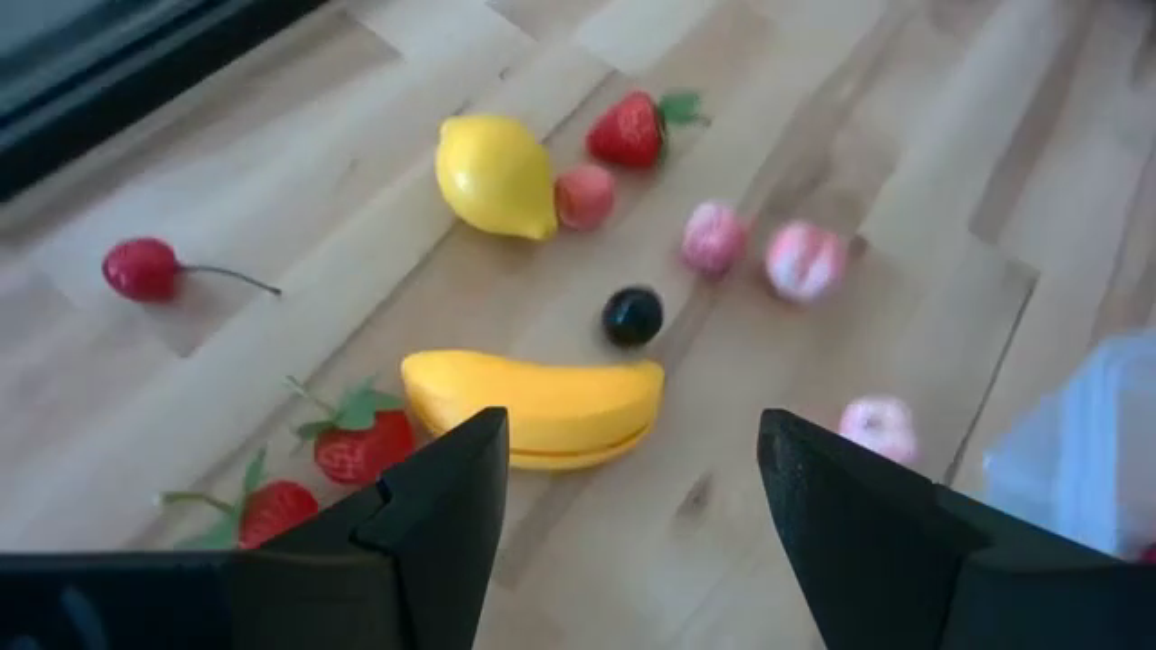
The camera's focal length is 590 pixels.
- How wide is the lemon at (495, 174) where the fingers would close on it? (in m)
- About 0.044 m across.
- Tell me the distance from the viewpoint to the cherry at (141, 268). (in m)
- Close to 0.203 m.
- What distance separates the lemon at (495, 174) from the camera? (in m)
- I'd estimate 0.220 m.
